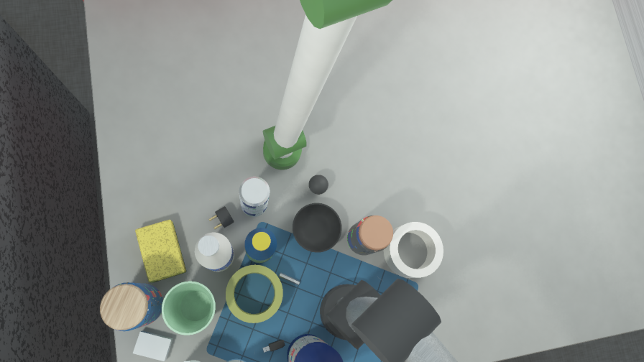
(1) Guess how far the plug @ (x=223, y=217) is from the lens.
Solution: 95.0 centimeters
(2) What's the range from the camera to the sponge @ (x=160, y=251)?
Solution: 91.6 centimeters
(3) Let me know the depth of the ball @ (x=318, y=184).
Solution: 97.7 centimeters
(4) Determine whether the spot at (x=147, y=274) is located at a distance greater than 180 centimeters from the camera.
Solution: No
